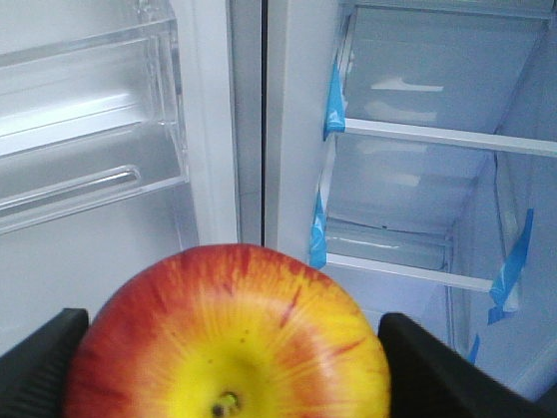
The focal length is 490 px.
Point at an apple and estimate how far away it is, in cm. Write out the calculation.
Pixel: (230, 364)
Endpoints: (72, 361), (385, 361)
Size in the image = 385 − 72 = 313 px
Physical size ≈ 6.3 cm
Depth = focal length × physical size ÷ size in the image = 490 × 6.3 ÷ 313 = 9.9 cm
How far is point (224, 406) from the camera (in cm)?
9.3
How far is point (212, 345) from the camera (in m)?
0.095
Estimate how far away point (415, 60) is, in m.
0.854
